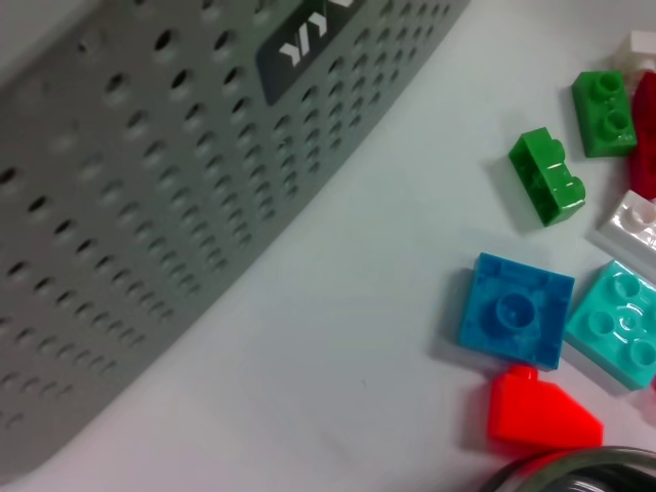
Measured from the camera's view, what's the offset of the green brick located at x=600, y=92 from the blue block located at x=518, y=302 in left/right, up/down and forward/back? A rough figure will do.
right 0.03 meters, then up 0.07 meters, then forward 0.02 meters
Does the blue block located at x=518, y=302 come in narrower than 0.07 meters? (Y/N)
Y
